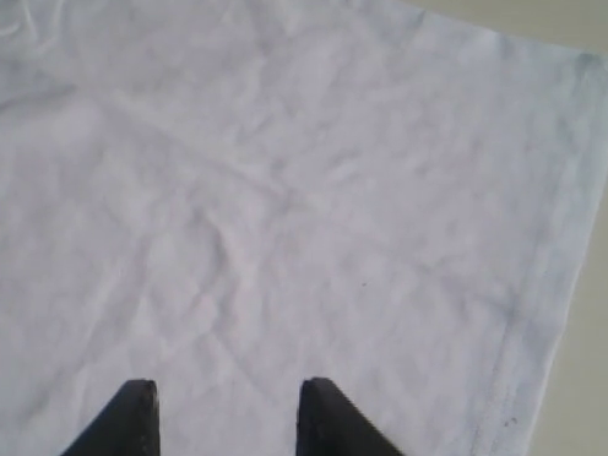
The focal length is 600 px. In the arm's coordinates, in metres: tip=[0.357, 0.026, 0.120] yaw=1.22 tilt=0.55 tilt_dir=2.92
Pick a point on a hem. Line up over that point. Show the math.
Hem: at (538, 299)
Spot straight below the gripper: (240, 393)
Offset right in the image ~ 0.129 m
Offset up in the image ~ 0.043 m
Image right, in the arm's axes = (cos(yaw), sin(yaw)) = (cos(1.22), sin(1.22)) = (0.344, 0.939)
Image up, in the arm's axes = (-sin(yaw), cos(yaw)) = (-0.939, 0.344)
Move = offset right * image right + offset up * image up = 0.129 * (0.344, 0.939) + 0.043 * (-0.939, 0.344) = (0.004, 0.136) m
Target = tip + move = (0.357, 0.026) + (0.004, 0.136) = (0.361, 0.162) m
Length of the move = sqrt(0.004**2 + 0.136**2) = 0.136 m
Lined up before moving (within 0.02 m)? 0.136 >= 0.02, so no
